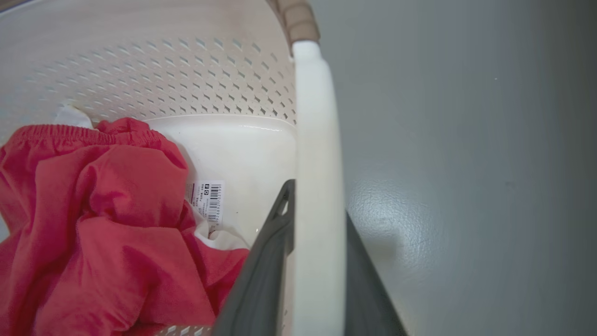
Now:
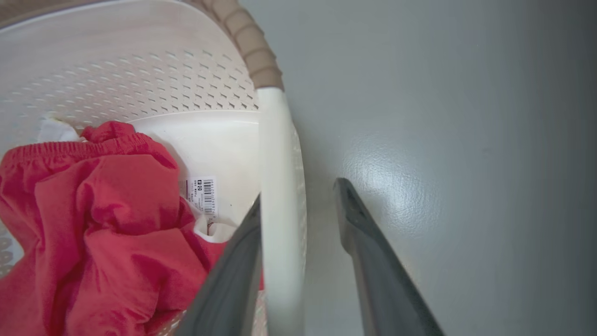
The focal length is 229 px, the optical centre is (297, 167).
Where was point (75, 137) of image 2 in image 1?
[90, 127]
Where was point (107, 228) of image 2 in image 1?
[103, 216]
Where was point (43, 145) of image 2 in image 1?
[55, 127]
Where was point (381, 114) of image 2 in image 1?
[393, 146]
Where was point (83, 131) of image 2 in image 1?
[98, 124]
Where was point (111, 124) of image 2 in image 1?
[127, 120]
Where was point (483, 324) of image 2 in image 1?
out of view
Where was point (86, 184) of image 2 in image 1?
[91, 166]
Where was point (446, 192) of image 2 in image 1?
[456, 232]
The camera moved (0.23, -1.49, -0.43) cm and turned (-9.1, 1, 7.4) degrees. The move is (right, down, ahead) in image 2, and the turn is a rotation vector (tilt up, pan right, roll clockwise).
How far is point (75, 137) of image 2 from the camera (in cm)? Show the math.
In image 1: (90, 127)
Lens distortion: too large to triangulate
Estimated depth ≈ 20.7 cm
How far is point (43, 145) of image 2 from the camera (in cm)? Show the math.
In image 1: (55, 127)
Lens distortion: too large to triangulate
Estimated depth ≈ 15.8 cm
